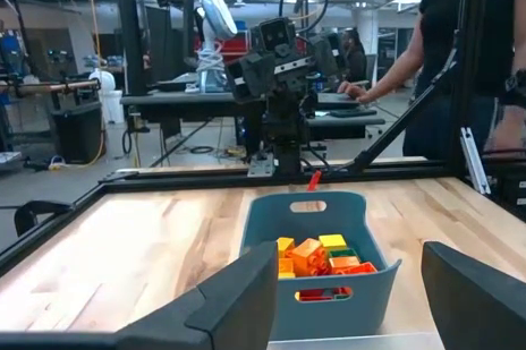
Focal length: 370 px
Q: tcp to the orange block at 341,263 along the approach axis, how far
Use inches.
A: 10 in
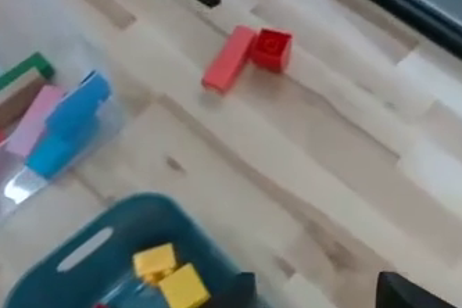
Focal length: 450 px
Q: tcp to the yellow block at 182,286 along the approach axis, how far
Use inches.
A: 8 in
